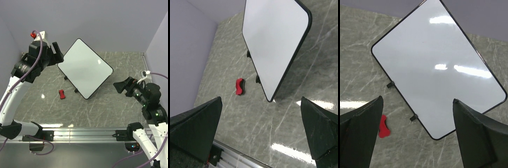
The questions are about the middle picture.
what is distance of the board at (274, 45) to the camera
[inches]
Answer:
Maybe 15.1 inches.
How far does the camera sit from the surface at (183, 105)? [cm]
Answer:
I'd estimate 84.4 centimetres.
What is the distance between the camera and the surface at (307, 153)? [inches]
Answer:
Approximately 14.1 inches.
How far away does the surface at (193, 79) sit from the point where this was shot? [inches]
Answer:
Somewhere near 34.7 inches.
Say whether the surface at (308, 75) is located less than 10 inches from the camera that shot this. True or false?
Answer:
false
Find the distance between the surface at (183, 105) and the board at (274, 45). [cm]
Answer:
~69.9 centimetres
